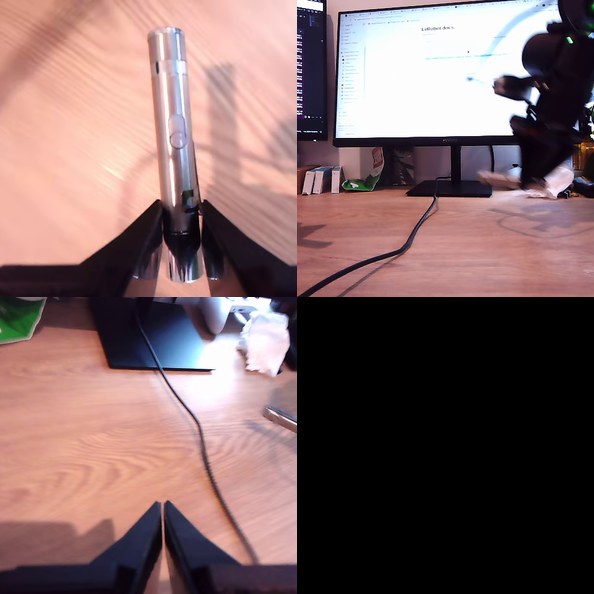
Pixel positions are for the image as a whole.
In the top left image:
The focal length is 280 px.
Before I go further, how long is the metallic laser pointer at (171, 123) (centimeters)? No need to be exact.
11 centimetres.

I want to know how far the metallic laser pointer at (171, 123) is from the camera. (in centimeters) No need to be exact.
13 centimetres.

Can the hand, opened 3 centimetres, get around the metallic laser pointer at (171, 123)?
Yes.

